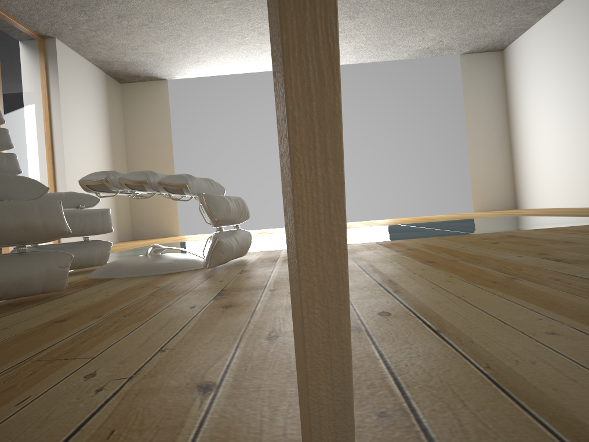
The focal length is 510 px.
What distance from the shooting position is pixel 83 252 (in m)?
2.45

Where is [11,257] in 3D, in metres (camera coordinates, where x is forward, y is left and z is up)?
(1.49, 0.81, -0.10)

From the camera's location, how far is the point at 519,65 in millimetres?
7311

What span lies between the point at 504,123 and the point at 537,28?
62.4 inches

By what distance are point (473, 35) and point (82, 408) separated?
752cm

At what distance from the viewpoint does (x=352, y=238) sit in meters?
3.44

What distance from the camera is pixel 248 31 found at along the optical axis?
6151mm

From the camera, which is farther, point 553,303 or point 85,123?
point 85,123

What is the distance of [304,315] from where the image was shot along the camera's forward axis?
0.30 metres

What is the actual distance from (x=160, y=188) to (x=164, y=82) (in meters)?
6.48

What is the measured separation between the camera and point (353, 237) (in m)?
3.57

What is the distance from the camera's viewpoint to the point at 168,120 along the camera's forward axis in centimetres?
797

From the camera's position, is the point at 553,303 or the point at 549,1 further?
the point at 549,1

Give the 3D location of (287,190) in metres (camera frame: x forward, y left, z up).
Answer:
(0.30, 0.00, 0.02)

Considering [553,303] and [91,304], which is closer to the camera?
[553,303]

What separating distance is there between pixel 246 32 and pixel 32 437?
6239 mm

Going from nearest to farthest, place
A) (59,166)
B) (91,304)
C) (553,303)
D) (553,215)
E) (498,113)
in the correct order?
(553,303), (91,304), (553,215), (59,166), (498,113)

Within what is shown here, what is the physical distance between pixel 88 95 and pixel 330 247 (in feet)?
23.5

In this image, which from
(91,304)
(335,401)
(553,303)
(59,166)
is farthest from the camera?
(59,166)

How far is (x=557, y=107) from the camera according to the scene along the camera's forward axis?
20.9 ft

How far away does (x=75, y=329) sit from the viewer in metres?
1.03

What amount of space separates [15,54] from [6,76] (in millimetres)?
359

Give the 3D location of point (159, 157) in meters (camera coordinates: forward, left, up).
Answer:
(7.99, 2.11, 0.99)
